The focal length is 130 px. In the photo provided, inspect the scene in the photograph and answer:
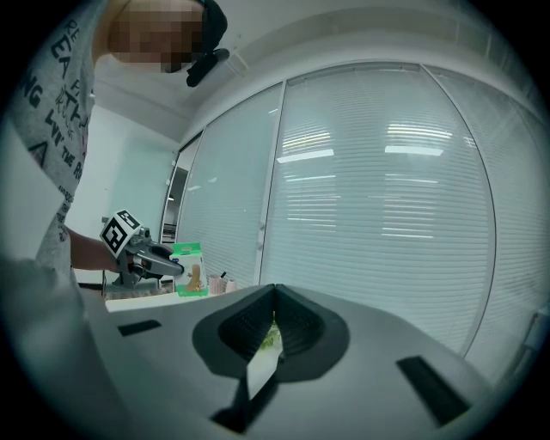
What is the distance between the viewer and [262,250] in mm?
611

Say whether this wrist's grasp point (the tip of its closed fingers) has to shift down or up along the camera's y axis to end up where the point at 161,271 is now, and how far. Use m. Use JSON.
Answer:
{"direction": "down", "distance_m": 0.054}

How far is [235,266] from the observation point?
0.700 metres

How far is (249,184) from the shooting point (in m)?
0.733

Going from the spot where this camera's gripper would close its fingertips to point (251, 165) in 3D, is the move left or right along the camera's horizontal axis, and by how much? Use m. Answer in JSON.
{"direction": "left", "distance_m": 0.145}

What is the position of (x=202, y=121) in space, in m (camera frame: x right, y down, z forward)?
(-1.045, -1.387, 1.432)

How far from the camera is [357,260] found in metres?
0.421

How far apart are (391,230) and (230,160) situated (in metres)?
1.014

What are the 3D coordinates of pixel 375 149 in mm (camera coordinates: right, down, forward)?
(419, -294, 431)

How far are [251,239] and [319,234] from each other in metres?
0.345

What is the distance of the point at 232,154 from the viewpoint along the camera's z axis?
87.5 cm

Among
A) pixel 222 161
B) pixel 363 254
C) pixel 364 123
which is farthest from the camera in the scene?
pixel 222 161

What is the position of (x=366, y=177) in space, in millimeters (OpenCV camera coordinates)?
(360, -167, 442)

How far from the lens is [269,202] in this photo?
644 mm

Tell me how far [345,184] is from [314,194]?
13.3cm

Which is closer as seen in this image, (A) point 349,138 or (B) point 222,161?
(A) point 349,138

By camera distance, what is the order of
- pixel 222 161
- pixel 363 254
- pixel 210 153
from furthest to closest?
1. pixel 210 153
2. pixel 222 161
3. pixel 363 254

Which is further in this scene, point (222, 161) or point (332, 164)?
point (222, 161)

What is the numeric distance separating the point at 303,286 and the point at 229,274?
0.444 metres

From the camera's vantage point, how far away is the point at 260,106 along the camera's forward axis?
83.5 cm

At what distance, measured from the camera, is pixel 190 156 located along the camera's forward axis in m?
1.960

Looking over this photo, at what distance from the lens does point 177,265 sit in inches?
9.06

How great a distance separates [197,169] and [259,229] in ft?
3.394

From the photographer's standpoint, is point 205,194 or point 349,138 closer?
point 349,138

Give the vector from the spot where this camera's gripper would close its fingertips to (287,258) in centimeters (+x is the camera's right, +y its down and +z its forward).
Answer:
(5.8, 12.1, 45.7)

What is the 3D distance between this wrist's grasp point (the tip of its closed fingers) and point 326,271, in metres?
0.446

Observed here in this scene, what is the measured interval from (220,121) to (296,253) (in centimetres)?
148.5
